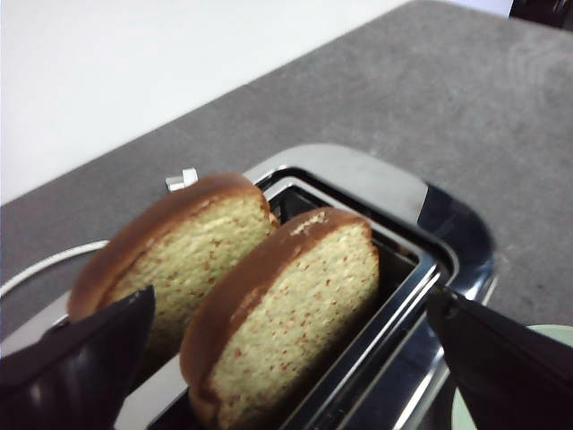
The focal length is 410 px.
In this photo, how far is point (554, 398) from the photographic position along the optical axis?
0.210 ft

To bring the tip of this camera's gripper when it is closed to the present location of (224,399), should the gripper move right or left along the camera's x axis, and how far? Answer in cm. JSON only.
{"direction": "left", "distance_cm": 2.6}

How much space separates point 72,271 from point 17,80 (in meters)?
0.229

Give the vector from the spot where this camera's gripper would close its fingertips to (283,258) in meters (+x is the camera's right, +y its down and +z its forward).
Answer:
(-0.004, -0.010, 0.028)

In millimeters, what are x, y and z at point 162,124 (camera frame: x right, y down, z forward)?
(-200, -140, 625)

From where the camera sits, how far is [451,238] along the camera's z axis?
0.711 ft

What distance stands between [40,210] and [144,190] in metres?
0.127

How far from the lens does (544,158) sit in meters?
0.533

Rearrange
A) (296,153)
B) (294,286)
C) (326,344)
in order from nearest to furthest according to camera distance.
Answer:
(294,286), (326,344), (296,153)

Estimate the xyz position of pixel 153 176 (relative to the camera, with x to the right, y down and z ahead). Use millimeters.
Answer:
(-186, -53, 543)

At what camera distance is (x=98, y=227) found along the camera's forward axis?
1.586 feet

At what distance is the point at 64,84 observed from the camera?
1.641 feet

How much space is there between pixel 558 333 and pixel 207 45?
22.38 inches

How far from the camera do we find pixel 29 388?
0.203ft

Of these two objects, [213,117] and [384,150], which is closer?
[384,150]

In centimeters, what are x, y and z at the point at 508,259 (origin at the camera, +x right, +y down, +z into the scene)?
(22.4, 4.6, 42.5)

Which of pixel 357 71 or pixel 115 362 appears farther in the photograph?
pixel 357 71

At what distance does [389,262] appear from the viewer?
0.221 m

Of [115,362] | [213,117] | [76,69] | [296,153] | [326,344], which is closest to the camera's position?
[115,362]

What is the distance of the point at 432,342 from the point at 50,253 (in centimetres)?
47.2

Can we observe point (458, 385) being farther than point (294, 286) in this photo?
No

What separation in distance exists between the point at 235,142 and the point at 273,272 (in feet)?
1.491

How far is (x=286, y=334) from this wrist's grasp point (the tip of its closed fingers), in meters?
0.042

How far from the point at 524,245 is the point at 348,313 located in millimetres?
326

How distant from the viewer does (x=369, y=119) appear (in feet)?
2.012

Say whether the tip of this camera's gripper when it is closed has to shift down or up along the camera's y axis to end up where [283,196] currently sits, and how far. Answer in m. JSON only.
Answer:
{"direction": "up", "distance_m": 0.039}

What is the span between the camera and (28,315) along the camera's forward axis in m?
0.406
